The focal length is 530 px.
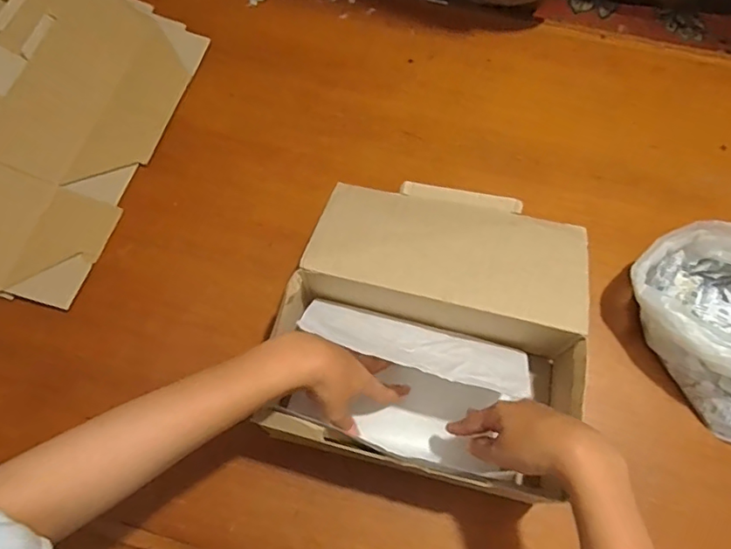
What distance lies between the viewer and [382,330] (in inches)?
20.18

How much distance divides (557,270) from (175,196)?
1.458ft

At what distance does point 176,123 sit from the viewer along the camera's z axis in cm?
67.8

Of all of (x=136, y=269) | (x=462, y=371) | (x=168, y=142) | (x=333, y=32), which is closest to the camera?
(x=462, y=371)

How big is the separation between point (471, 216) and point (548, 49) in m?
0.336

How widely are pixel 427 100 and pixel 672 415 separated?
47.2 centimetres

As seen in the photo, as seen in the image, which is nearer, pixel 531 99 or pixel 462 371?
pixel 462 371

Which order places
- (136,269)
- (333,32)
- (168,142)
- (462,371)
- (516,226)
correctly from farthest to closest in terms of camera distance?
1. (333,32)
2. (168,142)
3. (136,269)
4. (516,226)
5. (462,371)

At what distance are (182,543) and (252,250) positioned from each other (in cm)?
30.9

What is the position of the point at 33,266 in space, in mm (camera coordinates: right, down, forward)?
(-368, -9, 593)

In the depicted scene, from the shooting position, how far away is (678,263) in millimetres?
553

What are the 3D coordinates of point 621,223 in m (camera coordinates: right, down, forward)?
(0.302, -0.060, 0.625)

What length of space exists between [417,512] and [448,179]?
1.274ft

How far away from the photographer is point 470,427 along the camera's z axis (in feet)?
1.480

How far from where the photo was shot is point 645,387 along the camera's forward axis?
0.551m

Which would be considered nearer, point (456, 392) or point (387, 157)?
point (456, 392)

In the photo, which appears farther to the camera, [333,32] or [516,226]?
[333,32]

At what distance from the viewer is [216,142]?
66.9 centimetres

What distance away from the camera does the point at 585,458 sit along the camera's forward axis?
1.150 ft

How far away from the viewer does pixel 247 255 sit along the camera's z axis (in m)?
0.622

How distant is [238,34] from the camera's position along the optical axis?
2.427 feet

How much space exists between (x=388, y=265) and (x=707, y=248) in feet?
1.085

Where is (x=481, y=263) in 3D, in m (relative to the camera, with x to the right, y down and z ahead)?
(0.112, -0.011, 0.512)
